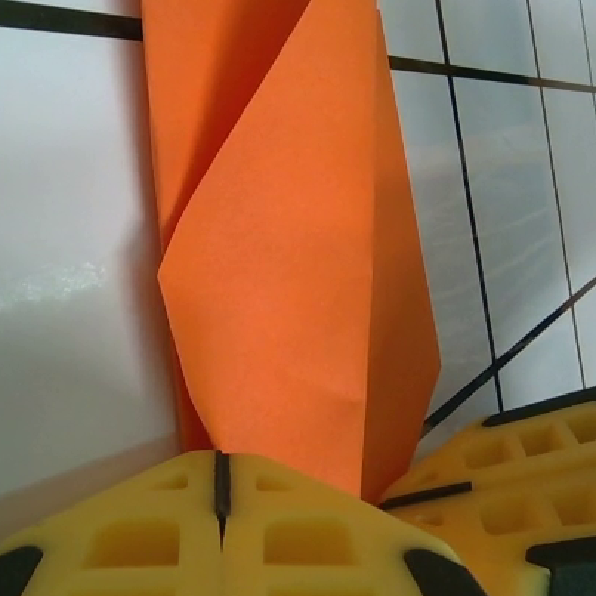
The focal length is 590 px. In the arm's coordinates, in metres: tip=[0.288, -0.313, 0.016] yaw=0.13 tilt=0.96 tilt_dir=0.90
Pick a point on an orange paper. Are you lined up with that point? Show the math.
Orange paper: pixel (292, 252)
Going straight down, the gripper lands at: (188, 475)
Gap right in the picture ≈ 0.011 m
Gap up in the picture ≈ 0.038 m
Picture right, in the arm's axes = (cos(yaw), sin(yaw)) = (cos(0.13), sin(0.13)) = (0.992, 0.130)
Picture up, in the arm's axes = (-sin(yaw), cos(yaw)) = (-0.130, 0.992)
Move = gap right × picture right + gap up × picture up = 0.011 × (0.992, 0.130) + 0.038 × (-0.130, 0.992) = (0.006, 0.039) m
Goal = tip + move = (0.288, -0.313) + (0.006, 0.039) = (0.294, -0.274) m
Distance to move = √(0.006² + 0.039²) = 0.039 m
Lined up (within 0.02 m)? 0.039 ≥ 0.02, so no
